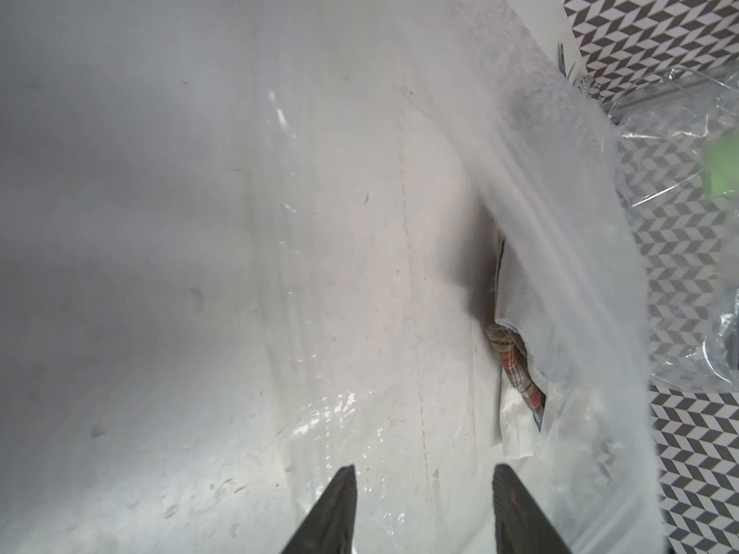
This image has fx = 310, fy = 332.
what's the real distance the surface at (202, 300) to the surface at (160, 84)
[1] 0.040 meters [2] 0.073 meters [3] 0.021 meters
[2]

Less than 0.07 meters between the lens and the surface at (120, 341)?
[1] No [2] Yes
[1]

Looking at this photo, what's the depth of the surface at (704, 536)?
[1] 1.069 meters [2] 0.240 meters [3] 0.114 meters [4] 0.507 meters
[4]

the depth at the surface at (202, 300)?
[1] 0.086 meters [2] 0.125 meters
[2]

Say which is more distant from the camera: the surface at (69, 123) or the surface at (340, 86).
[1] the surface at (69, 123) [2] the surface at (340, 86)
[2]

